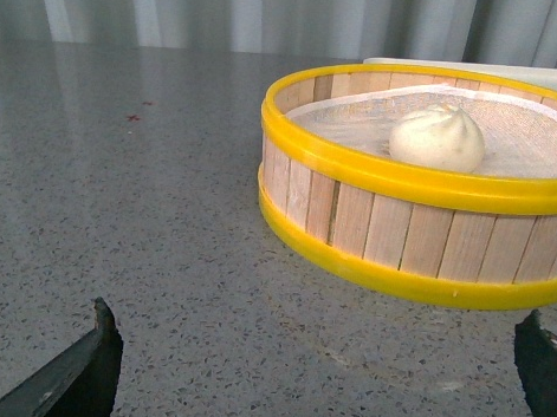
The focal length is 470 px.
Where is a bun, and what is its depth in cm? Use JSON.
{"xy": [438, 141], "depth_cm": 27.4}
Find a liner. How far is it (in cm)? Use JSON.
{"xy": [556, 143], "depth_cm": 33.0}
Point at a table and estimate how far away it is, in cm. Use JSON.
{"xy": [72, 184], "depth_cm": 32.1}
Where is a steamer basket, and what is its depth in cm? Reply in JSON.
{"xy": [426, 233], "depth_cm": 21.2}
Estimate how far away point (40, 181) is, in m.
0.324
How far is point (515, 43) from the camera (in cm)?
70.1
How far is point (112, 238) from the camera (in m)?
0.267
